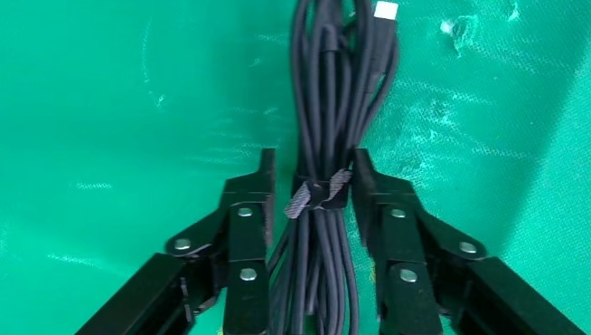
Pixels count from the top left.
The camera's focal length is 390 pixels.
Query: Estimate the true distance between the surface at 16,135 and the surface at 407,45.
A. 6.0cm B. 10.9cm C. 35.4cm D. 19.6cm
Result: D
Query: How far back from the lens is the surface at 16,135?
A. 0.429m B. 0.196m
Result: B
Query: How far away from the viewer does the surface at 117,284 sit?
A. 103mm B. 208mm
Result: B
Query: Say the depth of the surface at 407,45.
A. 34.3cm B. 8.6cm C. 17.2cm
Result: C
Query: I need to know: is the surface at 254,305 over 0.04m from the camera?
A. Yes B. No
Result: A
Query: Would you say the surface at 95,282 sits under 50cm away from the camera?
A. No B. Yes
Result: B
